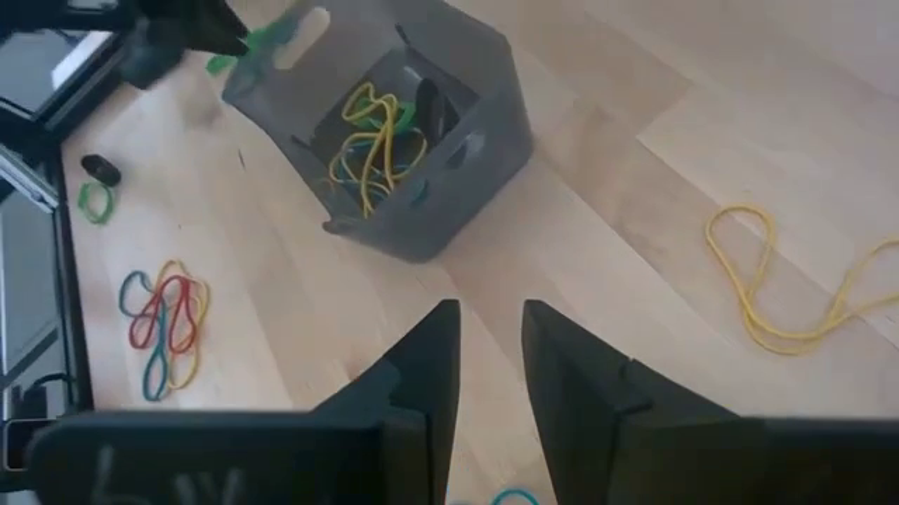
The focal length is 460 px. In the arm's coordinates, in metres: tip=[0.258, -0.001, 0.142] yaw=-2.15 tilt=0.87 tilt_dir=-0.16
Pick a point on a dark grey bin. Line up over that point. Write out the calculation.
Dark grey bin: at (395, 42)
Going straight down, the gripper lands at: (596, 394)
Error right in the picture: about -0.122 m
Error up in the picture: about 0.283 m
Picture right, in the arm's axes = (cos(yaw), sin(yaw)) = (cos(-2.15), sin(-2.15)) = (-0.547, -0.837)
Picture up, in the arm's axes = (-sin(yaw), cos(yaw)) = (0.837, -0.547)
Move = error right * picture right + error up * picture up = -0.122 * (-0.547, -0.837) + 0.283 * (0.837, -0.547) = (0.304, -0.053) m
Goal = tip + move = (0.258, -0.001) + (0.304, -0.053) = (0.562, -0.054) m
Distance to move = sqrt(0.304^2 + (-0.053)^2) = 0.309 m
Lined up before the move (within 0.02 m)? 0.309 >= 0.02, so no
